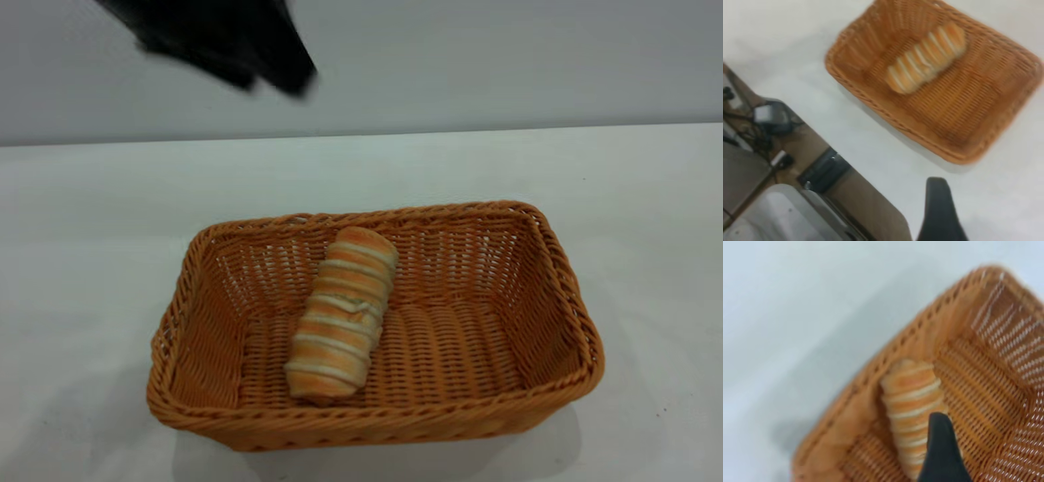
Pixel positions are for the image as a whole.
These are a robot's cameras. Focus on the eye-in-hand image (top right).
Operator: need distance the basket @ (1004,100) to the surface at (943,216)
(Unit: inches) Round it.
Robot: It's about 17 inches.
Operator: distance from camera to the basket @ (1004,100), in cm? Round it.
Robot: About 49 centimeters from the camera.
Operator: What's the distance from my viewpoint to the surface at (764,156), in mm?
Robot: About 1492 millimeters.
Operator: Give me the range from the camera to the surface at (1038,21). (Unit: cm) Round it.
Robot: Its depth is about 54 centimeters.
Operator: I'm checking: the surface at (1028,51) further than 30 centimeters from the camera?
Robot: yes
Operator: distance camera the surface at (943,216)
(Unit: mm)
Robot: Roughly 96 millimeters.
